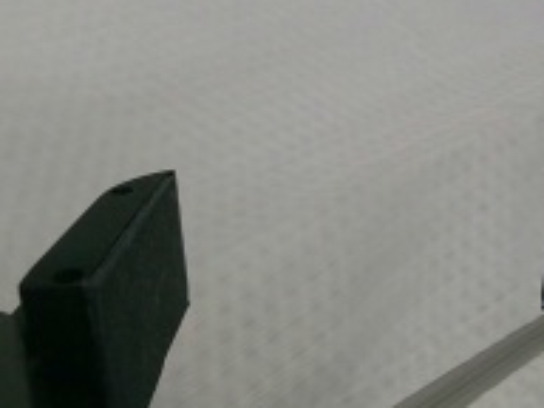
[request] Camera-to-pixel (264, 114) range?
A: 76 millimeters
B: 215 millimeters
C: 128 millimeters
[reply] B
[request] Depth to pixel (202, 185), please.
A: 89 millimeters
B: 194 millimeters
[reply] B
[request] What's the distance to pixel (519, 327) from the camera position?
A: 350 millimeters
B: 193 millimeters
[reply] B
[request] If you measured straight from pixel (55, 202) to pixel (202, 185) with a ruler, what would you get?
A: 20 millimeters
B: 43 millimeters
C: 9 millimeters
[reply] B
